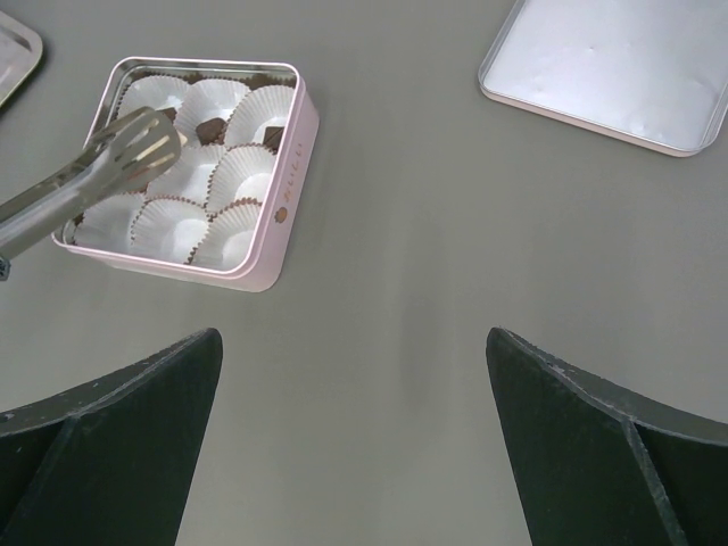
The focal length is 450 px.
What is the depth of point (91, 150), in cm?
31.7
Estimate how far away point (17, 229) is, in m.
0.277
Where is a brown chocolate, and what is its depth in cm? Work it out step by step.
Position in the image: (211, 130)
Edges: (198, 137), (225, 124)
Span in pixels = sqrt((225 - 198)**2 + (137 - 124)**2) = 30 px
True span ~ 2.8 cm
Distance = focal length * true span / span in pixels = 450 * 2.8 / 30 = 42.0 cm
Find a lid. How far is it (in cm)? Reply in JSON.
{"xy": [633, 71], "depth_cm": 35.6}
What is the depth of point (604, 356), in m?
0.306
